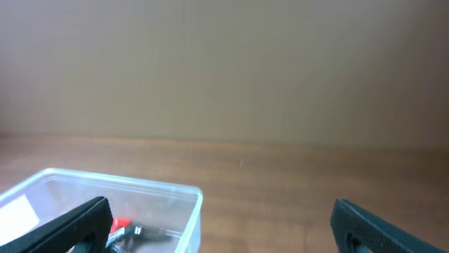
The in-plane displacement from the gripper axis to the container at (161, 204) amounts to 4 inches to the left and 8 inches down.
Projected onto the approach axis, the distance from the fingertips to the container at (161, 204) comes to 8 inches.
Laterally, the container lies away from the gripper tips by 4 inches to the left.
